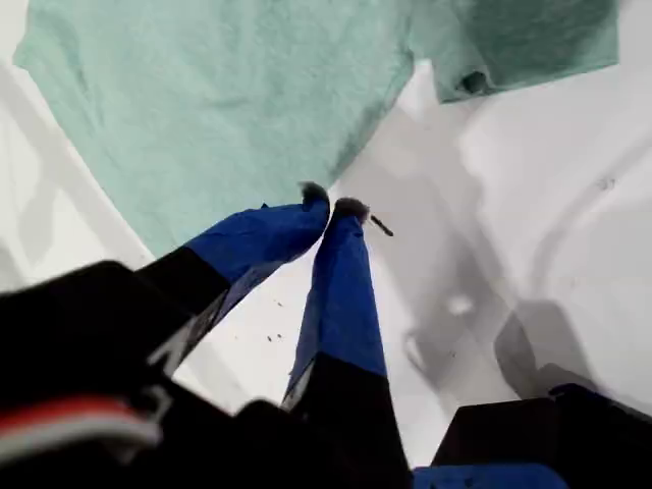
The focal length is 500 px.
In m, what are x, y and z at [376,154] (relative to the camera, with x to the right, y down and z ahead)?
(0.028, -0.049, 0.267)

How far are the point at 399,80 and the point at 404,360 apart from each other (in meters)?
0.153

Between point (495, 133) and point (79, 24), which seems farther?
point (79, 24)

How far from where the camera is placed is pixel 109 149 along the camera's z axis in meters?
0.365

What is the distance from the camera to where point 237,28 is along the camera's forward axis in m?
0.285

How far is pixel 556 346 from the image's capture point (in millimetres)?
246

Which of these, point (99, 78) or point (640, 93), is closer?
point (640, 93)

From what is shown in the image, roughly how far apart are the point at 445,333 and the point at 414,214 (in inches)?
2.65

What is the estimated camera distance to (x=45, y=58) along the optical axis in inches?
14.84

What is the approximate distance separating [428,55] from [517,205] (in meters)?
0.084

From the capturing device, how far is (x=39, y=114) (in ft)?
1.294

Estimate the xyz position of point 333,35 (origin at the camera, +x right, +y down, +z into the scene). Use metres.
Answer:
(0.005, -0.110, 0.264)

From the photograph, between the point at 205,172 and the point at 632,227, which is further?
the point at 205,172

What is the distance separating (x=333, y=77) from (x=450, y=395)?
186 mm

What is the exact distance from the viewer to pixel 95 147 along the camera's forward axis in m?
0.372

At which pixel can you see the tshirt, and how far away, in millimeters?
[204,91], 309 millimeters

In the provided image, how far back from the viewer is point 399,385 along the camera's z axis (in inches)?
11.53

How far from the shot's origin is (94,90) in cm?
35.9
